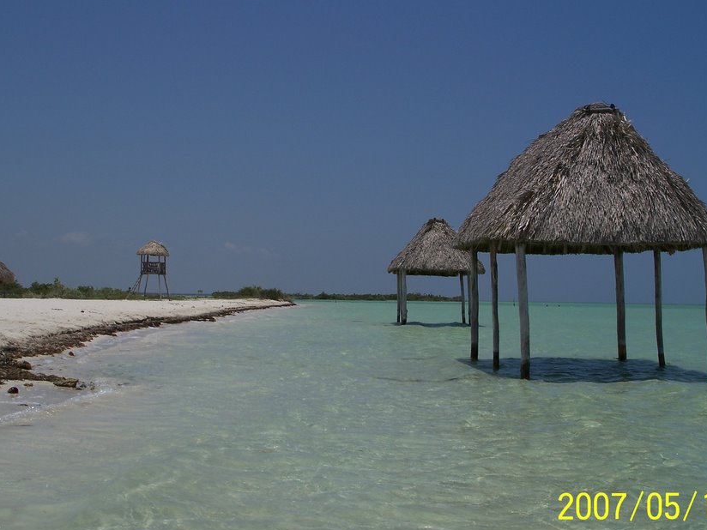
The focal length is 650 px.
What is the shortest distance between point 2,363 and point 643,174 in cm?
919

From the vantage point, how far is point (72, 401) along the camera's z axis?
22.5ft

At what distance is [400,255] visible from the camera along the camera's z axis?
23.5 m

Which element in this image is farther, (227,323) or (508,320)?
(508,320)

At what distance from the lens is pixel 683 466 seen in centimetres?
496

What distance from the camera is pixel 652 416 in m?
6.98

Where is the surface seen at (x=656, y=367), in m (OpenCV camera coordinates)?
(5.40, 1.83, 11.72)

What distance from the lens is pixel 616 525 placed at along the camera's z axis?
3.69 m

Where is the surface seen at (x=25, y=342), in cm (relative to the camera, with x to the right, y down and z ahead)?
(-577, 137, 1137)

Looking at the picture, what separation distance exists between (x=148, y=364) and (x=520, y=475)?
7.55m

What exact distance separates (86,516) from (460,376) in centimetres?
714

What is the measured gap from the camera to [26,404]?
6.50 m

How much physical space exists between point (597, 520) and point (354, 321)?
2491 centimetres

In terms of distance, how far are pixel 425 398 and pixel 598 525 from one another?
426 centimetres

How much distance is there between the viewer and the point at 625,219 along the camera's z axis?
29.1ft

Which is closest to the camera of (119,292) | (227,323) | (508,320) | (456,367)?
(456,367)

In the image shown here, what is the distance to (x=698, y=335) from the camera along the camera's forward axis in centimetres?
2223

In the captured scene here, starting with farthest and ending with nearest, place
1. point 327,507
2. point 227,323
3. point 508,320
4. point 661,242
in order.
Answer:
point 508,320 → point 227,323 → point 661,242 → point 327,507

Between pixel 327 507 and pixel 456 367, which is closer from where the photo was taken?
pixel 327 507

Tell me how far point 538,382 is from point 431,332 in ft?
38.4

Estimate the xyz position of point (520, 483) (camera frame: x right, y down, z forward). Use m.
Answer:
(1.12, 1.47, 4.41)

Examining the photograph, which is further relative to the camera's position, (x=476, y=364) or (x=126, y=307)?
(x=126, y=307)

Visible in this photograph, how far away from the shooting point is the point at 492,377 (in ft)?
32.3
